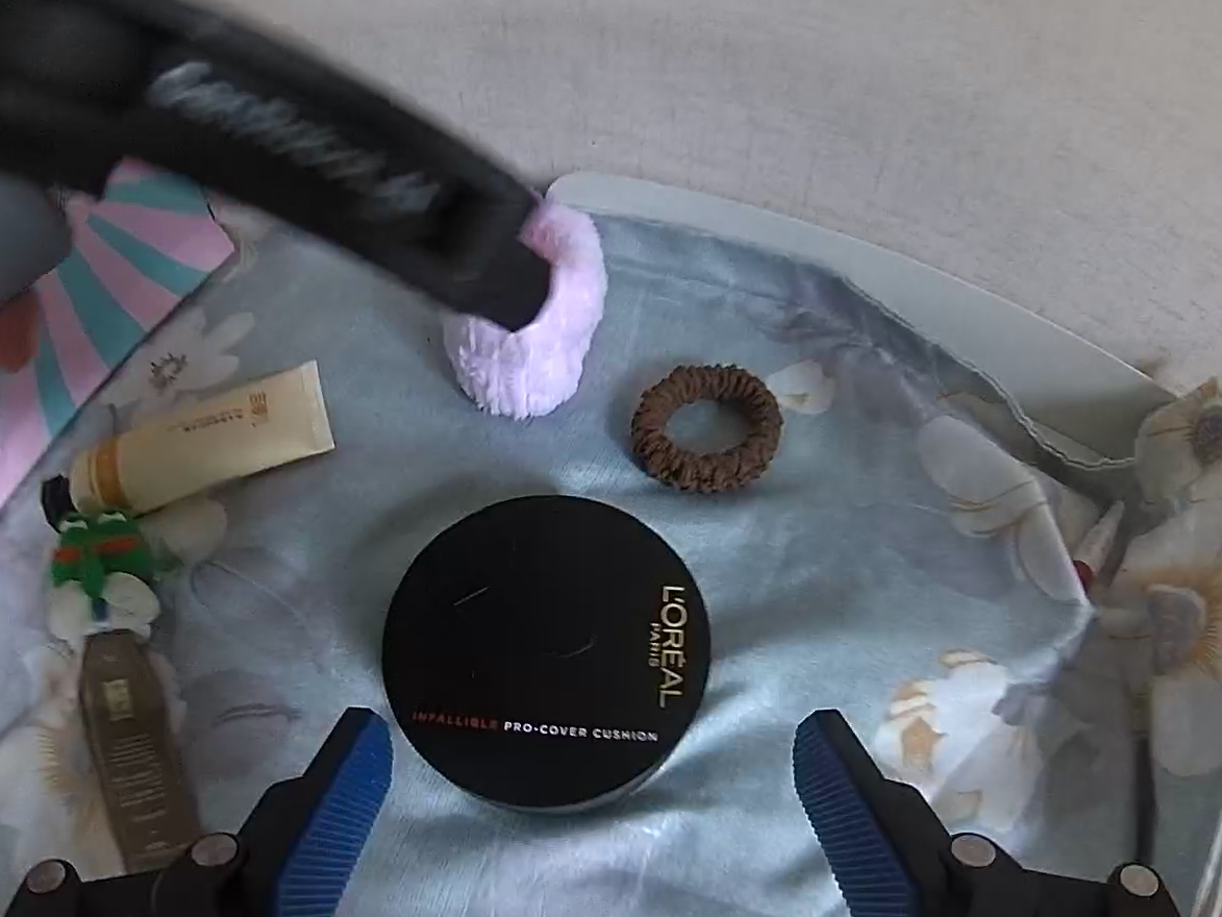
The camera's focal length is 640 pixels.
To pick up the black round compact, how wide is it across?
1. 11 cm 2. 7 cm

2

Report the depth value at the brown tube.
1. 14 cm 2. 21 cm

1

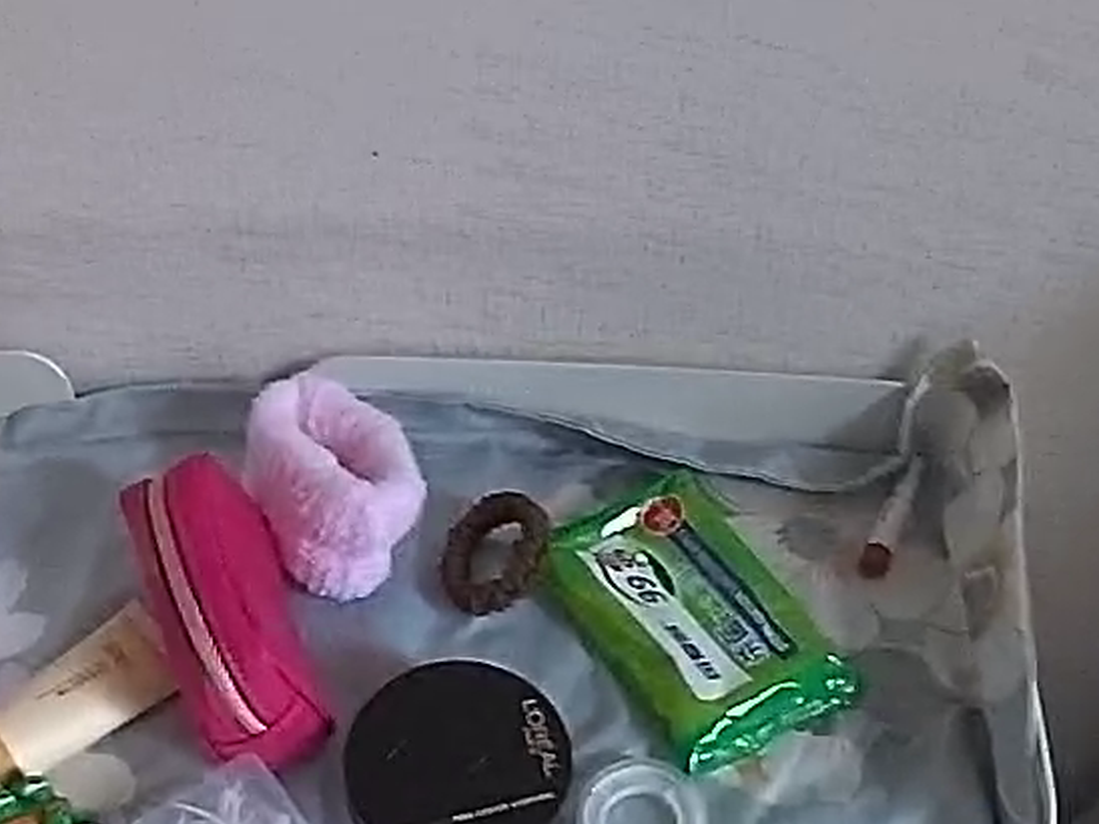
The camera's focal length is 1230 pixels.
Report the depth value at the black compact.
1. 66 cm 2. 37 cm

2

